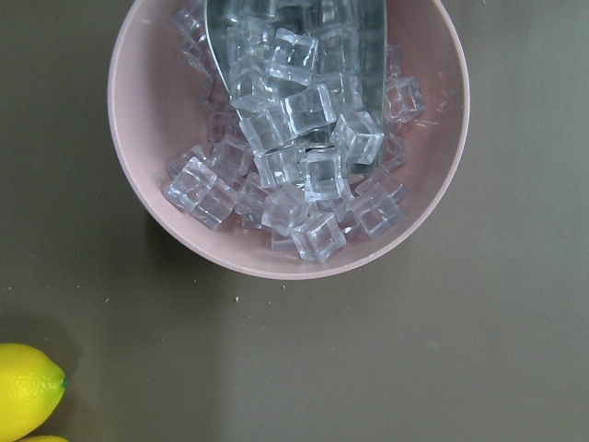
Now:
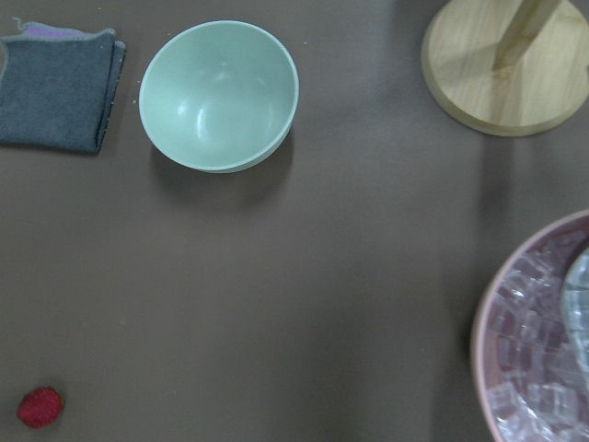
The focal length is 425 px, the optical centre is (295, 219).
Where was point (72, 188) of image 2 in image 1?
out of view
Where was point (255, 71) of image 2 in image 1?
out of view
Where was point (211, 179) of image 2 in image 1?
out of view
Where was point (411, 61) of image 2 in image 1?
out of view
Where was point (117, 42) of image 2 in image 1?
out of view
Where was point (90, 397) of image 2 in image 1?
out of view
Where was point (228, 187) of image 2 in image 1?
out of view
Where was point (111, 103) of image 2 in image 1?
out of view
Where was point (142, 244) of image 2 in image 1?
out of view
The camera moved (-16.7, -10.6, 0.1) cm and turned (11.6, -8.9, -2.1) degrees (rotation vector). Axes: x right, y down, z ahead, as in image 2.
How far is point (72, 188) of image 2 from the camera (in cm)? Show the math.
Same point in image 1: out of view, so can't triangulate
Depth by eye ≈ 40.9 cm
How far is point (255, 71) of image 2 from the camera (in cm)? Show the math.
Same point in image 1: out of view, so can't triangulate
Depth by eye ≈ 38.8 cm
